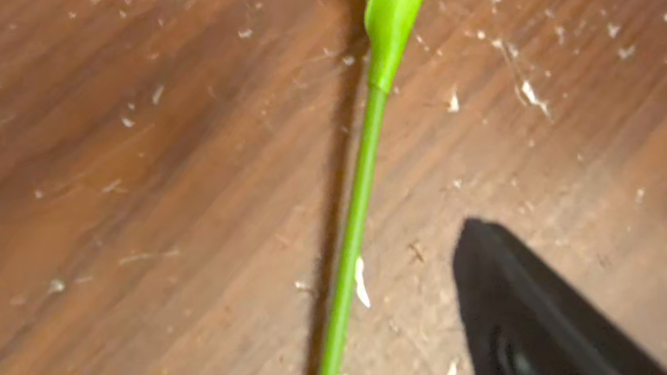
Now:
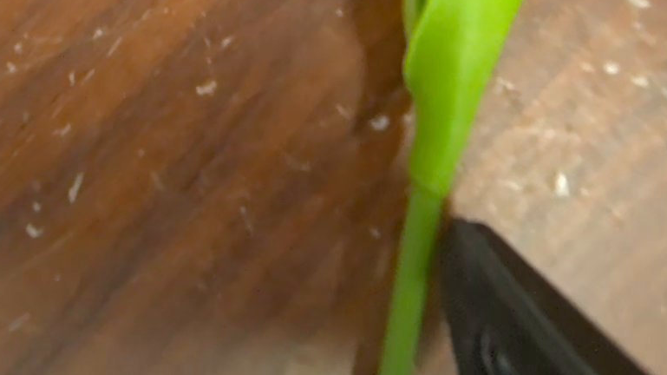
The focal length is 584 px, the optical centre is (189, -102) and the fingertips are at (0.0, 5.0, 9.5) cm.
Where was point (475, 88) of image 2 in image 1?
[405, 30]
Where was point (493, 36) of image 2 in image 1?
[414, 3]
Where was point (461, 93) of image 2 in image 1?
[397, 33]
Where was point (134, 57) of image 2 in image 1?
[201, 12]
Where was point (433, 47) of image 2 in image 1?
[380, 5]
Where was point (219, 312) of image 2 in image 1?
[247, 180]
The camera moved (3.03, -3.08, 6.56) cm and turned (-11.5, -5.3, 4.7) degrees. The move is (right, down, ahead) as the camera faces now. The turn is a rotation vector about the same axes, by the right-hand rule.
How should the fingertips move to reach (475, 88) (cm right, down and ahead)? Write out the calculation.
Match in image 1: (405, 30)
Lens distortion: small
With the camera's turn undone = (405, 30) rotated by (11.5, 5.3, -4.7) degrees = (469, -107)
Shift in y = -107 - 88 = -195 px
Pixels from centre = -107 - (-102) = -5 px
Depth = (focal length · move down - pixels from centre · move ahead) / shift = (584 · (-3.08) - (-5) · 6.56) / (-195) = (-1798.72 - (-32.8)) / (-195) = -1765.92 / (-195) = 9.1 cm
Right of the camera ≈ 4.4 cm
Down from the camera ≈ 2.7 cm
Offset = (right, down, depth) - fingertips = (4.4, 2.7, 9.1) - (0.0, 5.0, 9.5) = (4.4, -2.3, -0.4) cm
Between the fingers? no
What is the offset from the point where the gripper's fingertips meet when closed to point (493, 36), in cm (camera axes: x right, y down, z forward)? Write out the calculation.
Match in image 1: (414, 3)
Lens distortion: small
With the camera's turn undone = (414, 3) rotated by (11.5, 5.3, -4.7) degrees = (479, -135)
Shift in y = -135 - 36 = -171 px
Pixels from centre = -135 - (-102) = -33 px
Depth = (focal length · move down - pixels from centre · move ahead) / shift = (584 · (-3.08) - (-33) · 6.56) / (-171) = (-1798.72 - (-216.48)) / (-171) = -1582.24 / (-171) = 9.3 cm
Right of the camera ≈ 4.8 cm
Down from the camera ≈ 2.0 cm
Offset = (right, down, depth) - fingertips = (4.8, 2.0, 9.3) - (0.0, 5.0, 9.5) = (4.8, -3.0, -0.2) cm
Between the fingers? no
